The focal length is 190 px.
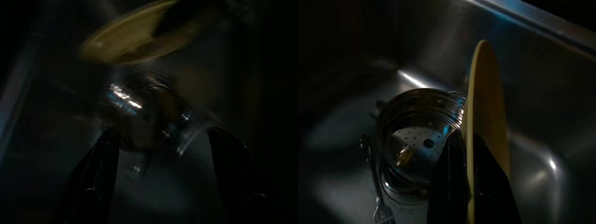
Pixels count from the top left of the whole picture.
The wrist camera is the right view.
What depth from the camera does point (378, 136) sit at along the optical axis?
275 mm

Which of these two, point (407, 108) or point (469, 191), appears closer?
point (469, 191)

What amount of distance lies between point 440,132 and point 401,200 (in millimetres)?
129

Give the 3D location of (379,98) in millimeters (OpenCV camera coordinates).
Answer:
(-132, -20, 368)

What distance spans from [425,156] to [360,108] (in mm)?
150

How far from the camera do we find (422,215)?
0.273 meters

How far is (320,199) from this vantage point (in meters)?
0.254

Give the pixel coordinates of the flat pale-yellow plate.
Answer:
(484, 107)

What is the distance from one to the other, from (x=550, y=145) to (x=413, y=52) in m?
0.319

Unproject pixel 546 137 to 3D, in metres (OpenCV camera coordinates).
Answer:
(0.185, 0.054, 0.346)

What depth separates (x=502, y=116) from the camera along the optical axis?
0.206 m

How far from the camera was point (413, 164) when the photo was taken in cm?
29.2

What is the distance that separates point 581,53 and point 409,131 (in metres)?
0.277

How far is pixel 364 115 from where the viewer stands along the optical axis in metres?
0.341

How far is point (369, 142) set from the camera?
31.6 cm

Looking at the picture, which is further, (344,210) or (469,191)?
(344,210)

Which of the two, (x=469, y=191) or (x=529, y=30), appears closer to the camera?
(x=469, y=191)

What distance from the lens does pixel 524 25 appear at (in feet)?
0.815
